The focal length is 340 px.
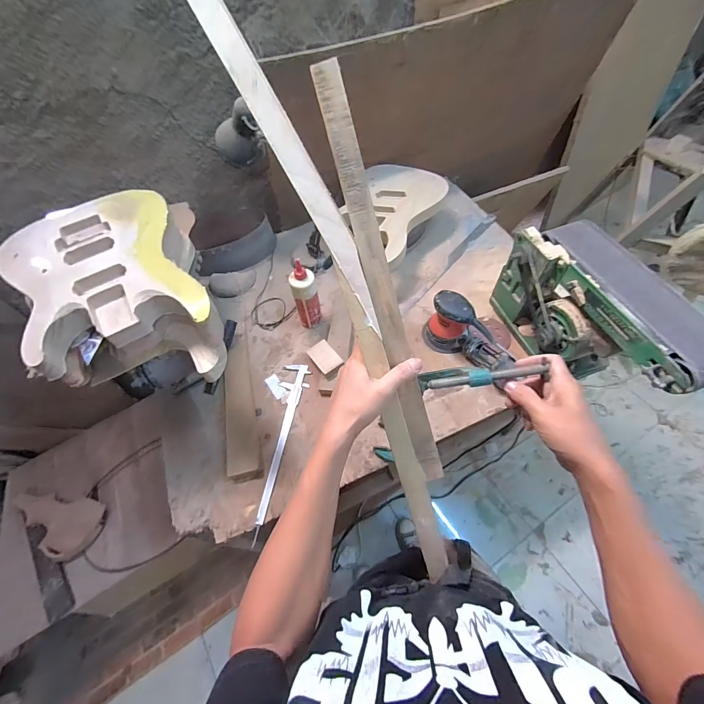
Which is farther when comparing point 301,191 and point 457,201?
point 457,201

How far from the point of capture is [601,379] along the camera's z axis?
1576 mm

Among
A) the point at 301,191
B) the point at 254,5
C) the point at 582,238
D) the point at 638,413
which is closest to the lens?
the point at 301,191

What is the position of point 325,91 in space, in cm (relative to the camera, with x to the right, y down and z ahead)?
(-2.8, -27.5, 35.9)

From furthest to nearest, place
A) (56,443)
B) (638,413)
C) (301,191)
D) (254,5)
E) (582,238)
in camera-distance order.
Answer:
(638,413) → (56,443) → (254,5) → (582,238) → (301,191)

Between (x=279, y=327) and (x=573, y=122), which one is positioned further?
(x=573, y=122)

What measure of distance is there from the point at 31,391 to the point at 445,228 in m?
1.565

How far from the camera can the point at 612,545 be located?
1.148 ft

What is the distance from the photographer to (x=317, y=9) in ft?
2.989

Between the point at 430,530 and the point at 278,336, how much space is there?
67.1cm

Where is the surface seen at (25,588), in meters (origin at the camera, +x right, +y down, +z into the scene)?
(-0.947, 0.685, 0.987)

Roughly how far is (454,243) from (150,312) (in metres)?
0.905

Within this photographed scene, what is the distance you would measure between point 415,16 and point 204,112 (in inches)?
26.72

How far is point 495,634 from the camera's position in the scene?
0.300 meters

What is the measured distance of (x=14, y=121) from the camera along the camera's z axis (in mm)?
782

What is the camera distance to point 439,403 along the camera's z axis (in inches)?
32.76

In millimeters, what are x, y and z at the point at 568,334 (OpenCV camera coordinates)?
(472, -39, 743)

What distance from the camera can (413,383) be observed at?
1.424 ft

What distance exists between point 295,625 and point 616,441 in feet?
5.249

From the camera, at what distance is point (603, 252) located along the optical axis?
667 mm

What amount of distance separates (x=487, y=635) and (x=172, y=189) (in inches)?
49.10

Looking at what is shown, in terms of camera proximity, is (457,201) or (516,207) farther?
(516,207)

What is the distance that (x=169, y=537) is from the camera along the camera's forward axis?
1.058 m
